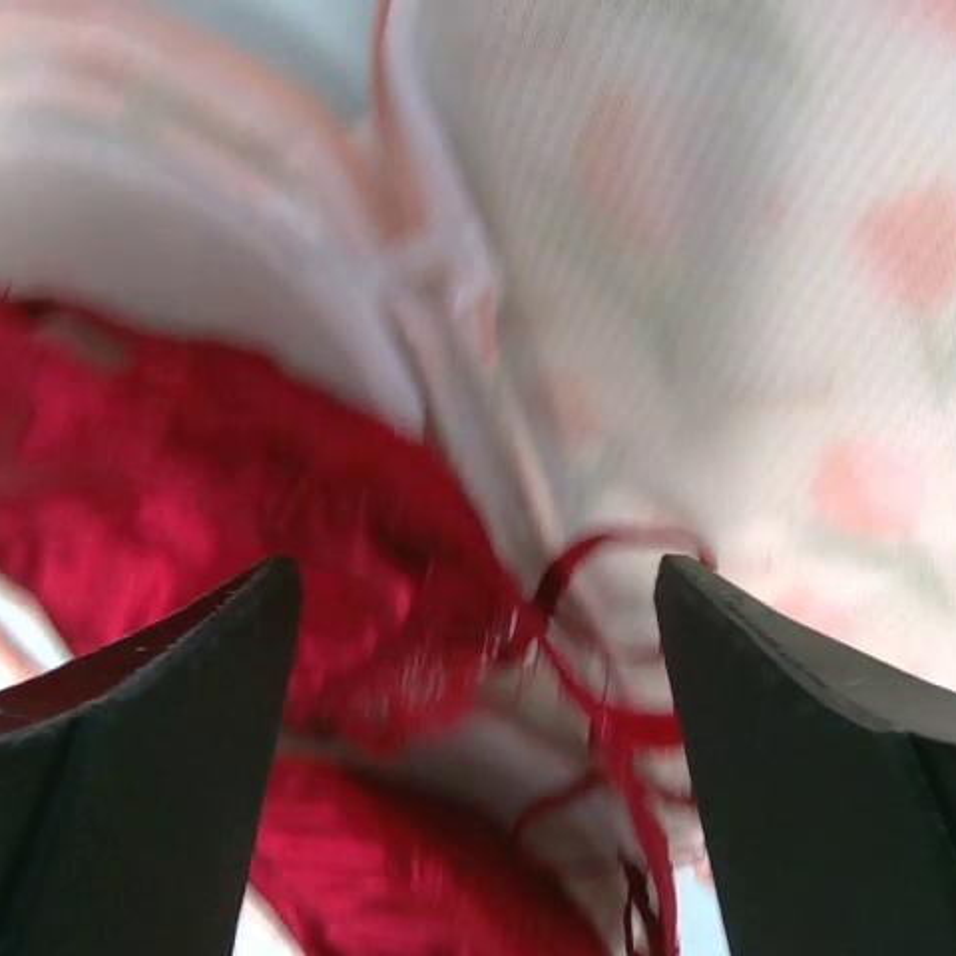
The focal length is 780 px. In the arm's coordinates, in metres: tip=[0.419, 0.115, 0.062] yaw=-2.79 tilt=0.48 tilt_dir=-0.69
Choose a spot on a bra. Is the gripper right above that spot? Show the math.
Bra: pixel (136, 459)
Going straight down, the gripper lands at: (507, 486)
Gap right in the picture ≈ -0.083 m
Gap up in the picture ≈ 0.005 m
Picture right, in the arm's axes = (cos(yaw), sin(yaw)) = (cos(-2.79), sin(-2.79)) = (-0.939, -0.344)
Picture up, in the arm's axes = (-sin(yaw), cos(yaw)) = (0.344, -0.939)
Move = gap right × picture right + gap up × picture up = -0.083 × (-0.939, -0.344) + 0.005 × (0.344, -0.939) = (0.080, 0.024) m
Goal = tip + move = (0.419, 0.115) + (0.080, 0.024) = (0.499, 0.139) m
Distance to move = √(0.080² + 0.024²) = 0.084 m
Lined up (within 0.02 m)? 0.084 ≥ 0.02, so no
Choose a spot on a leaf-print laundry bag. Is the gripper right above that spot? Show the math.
Leaf-print laundry bag: pixel (793, 259)
Going straight down, the gripper lands at: (507, 486)
Gap right in the picture ≈ 0.056 m
Gap up in the picture ≈ 0.049 m
Picture right, in the arm's axes = (cos(yaw), sin(yaw)) = (cos(-2.79), sin(-2.79)) = (-0.939, -0.344)
Picture up, in the arm's axes = (-sin(yaw), cos(yaw)) = (0.344, -0.939)
Move = gap right × picture right + gap up × picture up = 0.056 × (-0.939, -0.344) + 0.049 × (0.344, -0.939) = (-0.036, -0.065) m
Goal = tip + move = (0.419, 0.115) + (-0.036, -0.065) = (0.383, 0.050) m
Distance to move = √((-0.036)² + (-0.065)²) = 0.074 m
Lined up (within 0.02 m)? 0.074 ≥ 0.02, so no
